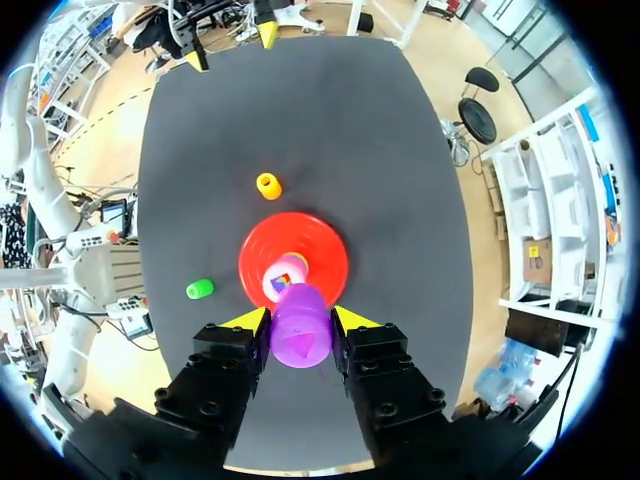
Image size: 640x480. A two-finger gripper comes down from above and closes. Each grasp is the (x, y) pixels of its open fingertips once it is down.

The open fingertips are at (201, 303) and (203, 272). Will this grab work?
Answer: Yes

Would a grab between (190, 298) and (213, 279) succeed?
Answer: Yes

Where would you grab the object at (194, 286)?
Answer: [[197, 274], [207, 301]]

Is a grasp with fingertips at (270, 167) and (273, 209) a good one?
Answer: Yes

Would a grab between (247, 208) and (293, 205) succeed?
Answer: No

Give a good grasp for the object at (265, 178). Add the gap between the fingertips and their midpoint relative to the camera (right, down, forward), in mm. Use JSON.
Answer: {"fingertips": [[257, 197], [284, 180]], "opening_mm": 50, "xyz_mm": [-58, -69, 320]}

